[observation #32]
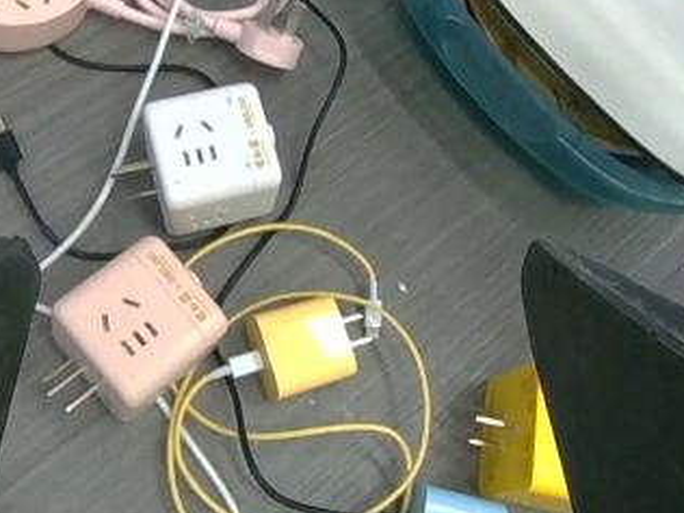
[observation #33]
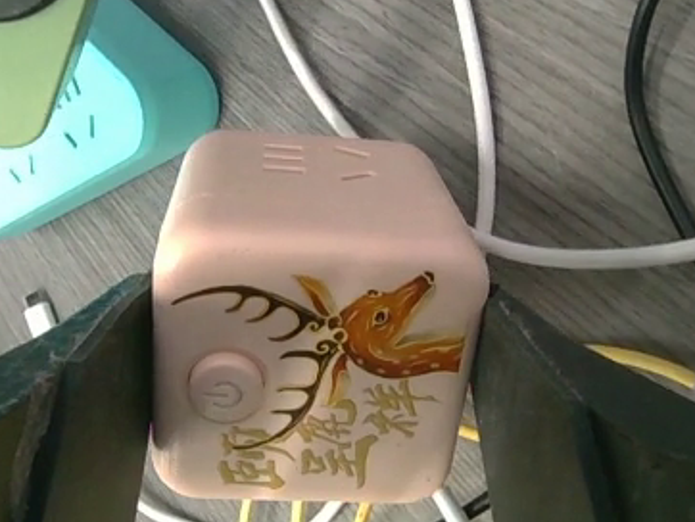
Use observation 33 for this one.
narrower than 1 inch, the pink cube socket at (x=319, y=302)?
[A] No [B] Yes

[A] No

